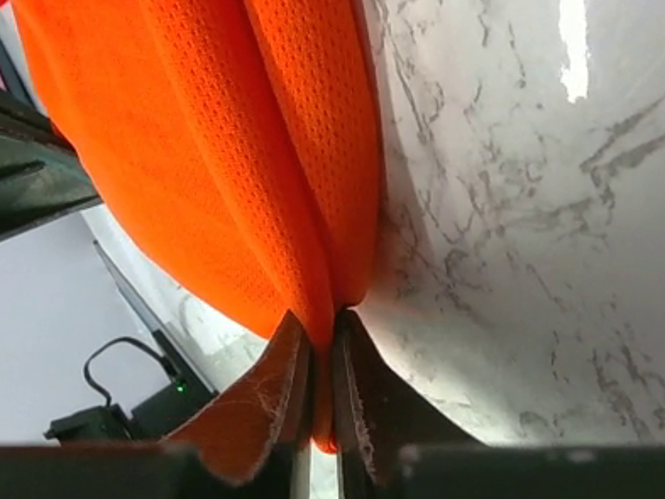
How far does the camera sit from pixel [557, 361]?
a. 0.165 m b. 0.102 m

b

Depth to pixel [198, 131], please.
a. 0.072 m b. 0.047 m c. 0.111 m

c

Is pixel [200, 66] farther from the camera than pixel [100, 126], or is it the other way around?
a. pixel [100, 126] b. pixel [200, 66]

a

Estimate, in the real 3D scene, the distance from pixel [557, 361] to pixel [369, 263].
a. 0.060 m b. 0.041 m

b

